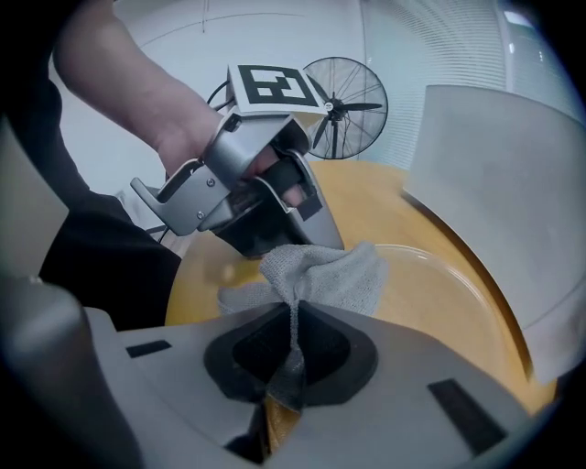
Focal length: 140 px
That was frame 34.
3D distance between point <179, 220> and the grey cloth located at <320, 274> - 0.119 m
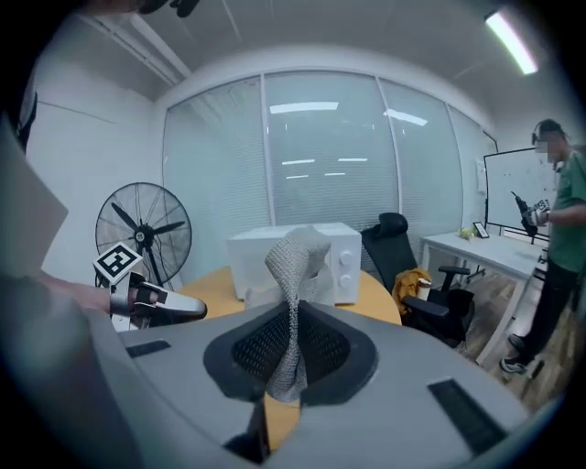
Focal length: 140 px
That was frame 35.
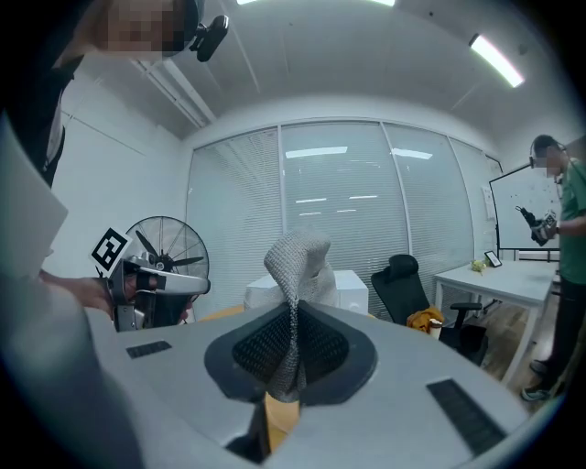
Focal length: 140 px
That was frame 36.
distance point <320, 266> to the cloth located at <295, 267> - 0.030 m
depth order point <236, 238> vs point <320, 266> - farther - Point <236, 238>
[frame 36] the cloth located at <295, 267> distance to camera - 0.106 m
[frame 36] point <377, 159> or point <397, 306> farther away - Point <377, 159>
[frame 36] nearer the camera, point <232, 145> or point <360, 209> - Point <360, 209>
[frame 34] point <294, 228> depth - 0.103 m
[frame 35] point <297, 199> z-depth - 1.039 m
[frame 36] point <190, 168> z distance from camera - 1.303 m
